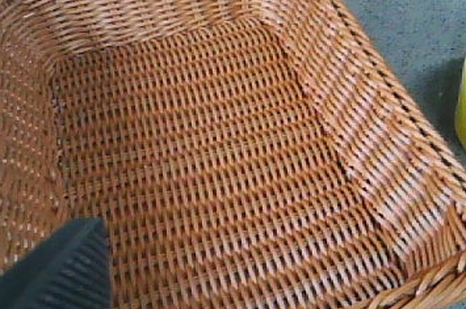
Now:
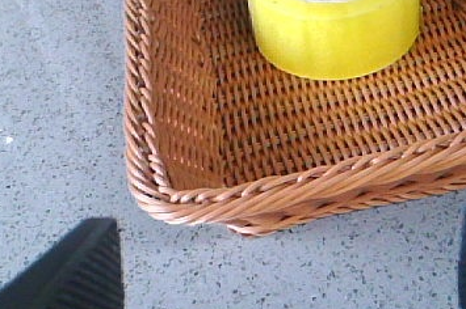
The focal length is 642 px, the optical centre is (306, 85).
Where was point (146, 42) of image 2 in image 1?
out of view
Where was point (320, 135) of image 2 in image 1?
[185, 293]
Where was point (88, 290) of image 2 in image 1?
on the gripper
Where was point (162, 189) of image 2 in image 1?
out of view
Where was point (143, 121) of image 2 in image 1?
out of view
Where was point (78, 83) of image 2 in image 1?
out of view
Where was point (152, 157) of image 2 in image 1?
out of view
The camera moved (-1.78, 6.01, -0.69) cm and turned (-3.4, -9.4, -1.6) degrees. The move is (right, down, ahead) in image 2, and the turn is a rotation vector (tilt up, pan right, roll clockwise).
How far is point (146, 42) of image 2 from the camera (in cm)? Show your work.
Same point in image 1: out of view, so can't triangulate
Depth ≈ 35.2 cm
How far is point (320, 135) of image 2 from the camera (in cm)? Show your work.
Same point in image 1: (185, 293)
Lens distortion: small
Without the rotation = (185, 293) rotated by (3.4, 9.4, 1.6) degrees = (288, 246)
Disparity in y = 246 - 135 = 111 px
Pixels from centre = 246 - 85 = 161 px
Depth = (focal length · move down - pixels from centre · move ahead) / disparity = (642 · 6.01 - 161 · (-0.69)) / 111 = (3858.42 - (-111.09)) / 111 = 3969.51 / 111 = 35.8 cm
